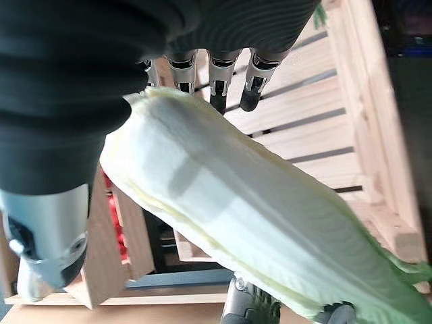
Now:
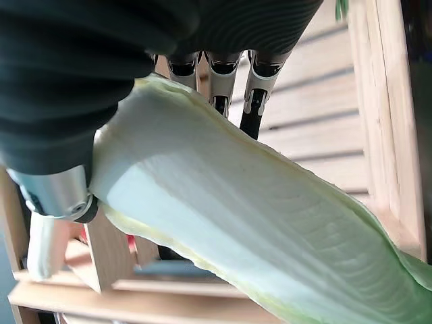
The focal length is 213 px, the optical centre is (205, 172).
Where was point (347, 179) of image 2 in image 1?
[340, 177]
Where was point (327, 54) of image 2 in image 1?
[310, 59]
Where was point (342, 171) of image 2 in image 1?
[334, 170]
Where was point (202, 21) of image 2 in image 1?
on the gripper
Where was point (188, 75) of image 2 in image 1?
on the gripper
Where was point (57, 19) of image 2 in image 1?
on the gripper
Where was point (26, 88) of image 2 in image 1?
on the gripper
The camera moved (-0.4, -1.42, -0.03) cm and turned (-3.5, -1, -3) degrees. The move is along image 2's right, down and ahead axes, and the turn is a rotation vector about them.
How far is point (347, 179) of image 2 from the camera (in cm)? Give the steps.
In image 1: (340, 177)
Lens distortion: small
With the camera's turn undone = (340, 177) rotated by (3.5, 1, 3) degrees = (345, 171)
Shift in y = 171 - 179 = -8 px, too small to triangulate
Estimated depth ~ 42.7 cm
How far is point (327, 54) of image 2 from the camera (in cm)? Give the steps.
In image 1: (310, 59)
Lens distortion: small
With the camera's turn undone = (310, 59) rotated by (3.5, 1, 3) degrees = (325, 47)
Shift in y = 47 - 54 = -7 px, too small to triangulate
Estimated depth ~ 41.1 cm
